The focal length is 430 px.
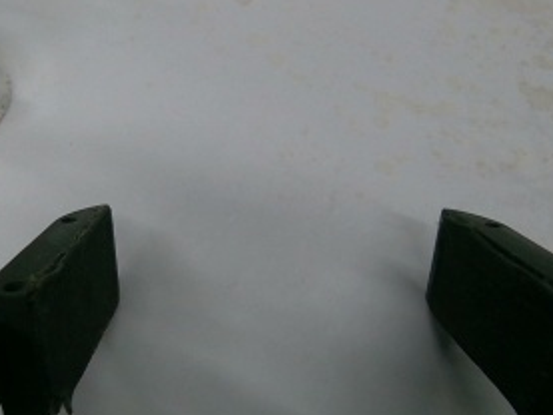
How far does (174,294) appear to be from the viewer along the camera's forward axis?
10.0 centimetres

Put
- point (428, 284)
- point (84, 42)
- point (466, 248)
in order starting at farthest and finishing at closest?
point (84, 42) → point (428, 284) → point (466, 248)

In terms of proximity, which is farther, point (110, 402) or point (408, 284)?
point (408, 284)

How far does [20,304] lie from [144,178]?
62 mm

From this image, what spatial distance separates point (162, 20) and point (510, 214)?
4.79 inches

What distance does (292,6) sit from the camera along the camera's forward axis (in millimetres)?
154

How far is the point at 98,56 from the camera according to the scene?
135 millimetres

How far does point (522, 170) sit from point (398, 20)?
6.6 cm

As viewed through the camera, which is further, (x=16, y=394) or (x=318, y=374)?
(x=318, y=374)

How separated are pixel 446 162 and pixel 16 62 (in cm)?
13.3

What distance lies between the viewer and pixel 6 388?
2.34 inches

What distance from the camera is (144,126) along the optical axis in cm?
12.3

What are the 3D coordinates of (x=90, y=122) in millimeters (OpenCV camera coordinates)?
(-54, -25, 122)

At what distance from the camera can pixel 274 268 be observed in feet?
0.348

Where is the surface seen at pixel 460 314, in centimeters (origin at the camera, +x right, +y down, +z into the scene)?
(3.4, 2.0, 8.4)

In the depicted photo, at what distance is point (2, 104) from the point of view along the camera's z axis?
0.122 meters

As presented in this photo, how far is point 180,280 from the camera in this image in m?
0.102

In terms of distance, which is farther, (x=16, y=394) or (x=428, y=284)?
(x=428, y=284)

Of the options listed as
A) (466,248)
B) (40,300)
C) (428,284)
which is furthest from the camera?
(428,284)

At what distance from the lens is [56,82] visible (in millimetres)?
128

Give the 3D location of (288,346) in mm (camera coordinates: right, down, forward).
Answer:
(3, 31, 97)

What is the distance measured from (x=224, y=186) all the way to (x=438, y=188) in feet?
0.190

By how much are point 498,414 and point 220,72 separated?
4.53 inches
